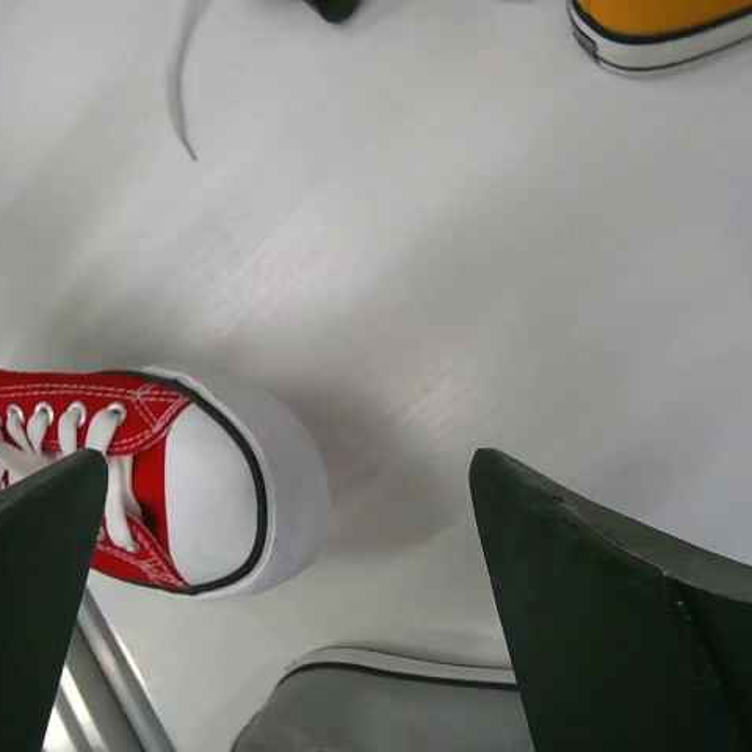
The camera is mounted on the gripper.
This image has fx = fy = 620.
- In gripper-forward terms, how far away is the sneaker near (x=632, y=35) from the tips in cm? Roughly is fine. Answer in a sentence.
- Along the gripper's pointing direction, the sneaker near (x=632, y=35) lies ahead of the fingertips by 18 cm.
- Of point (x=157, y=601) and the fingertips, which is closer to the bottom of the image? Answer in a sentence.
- Point (x=157, y=601) is nearer the bottom of the image than the fingertips.
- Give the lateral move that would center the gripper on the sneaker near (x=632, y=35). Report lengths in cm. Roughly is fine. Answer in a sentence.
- The lateral move that lines the hand up with the sneaker near (x=632, y=35) is 13 cm to the right.
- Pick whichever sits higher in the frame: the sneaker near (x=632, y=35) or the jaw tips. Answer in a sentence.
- In the frame, the sneaker near (x=632, y=35) appears higher than the jaw tips.
